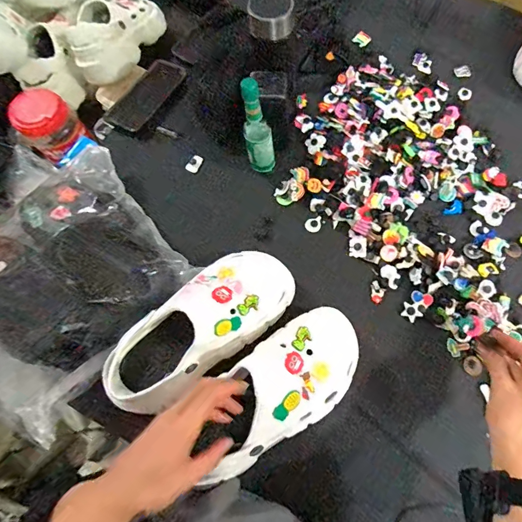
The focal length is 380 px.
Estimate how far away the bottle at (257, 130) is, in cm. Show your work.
Endpoints: (247, 77), (266, 173)
Actual size ≈ 14.0 cm
Size in the image = sqrt((266 - 247)^2 + (173 - 77)^2) = 98 px
Depth = focal length * actual size / size in the image = 380 * 14.0 / 98 = 54.3 cm
